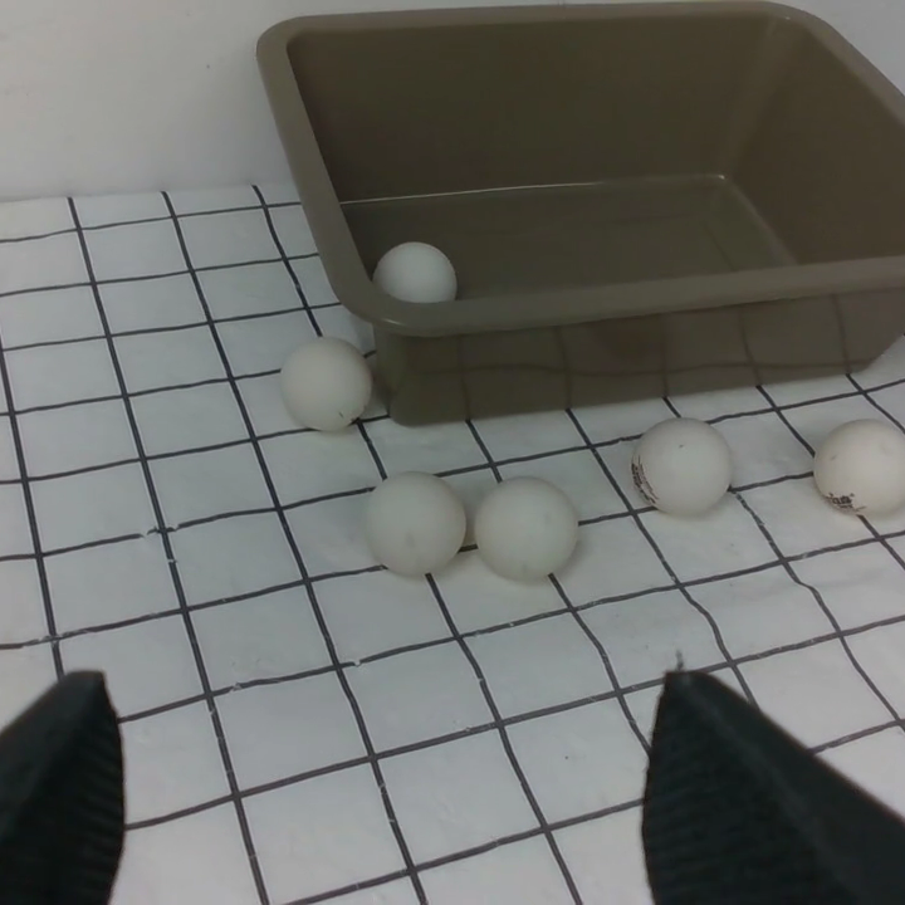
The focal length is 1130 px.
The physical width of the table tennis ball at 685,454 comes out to 0.04 meters.
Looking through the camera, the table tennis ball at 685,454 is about 0.46 meters away.
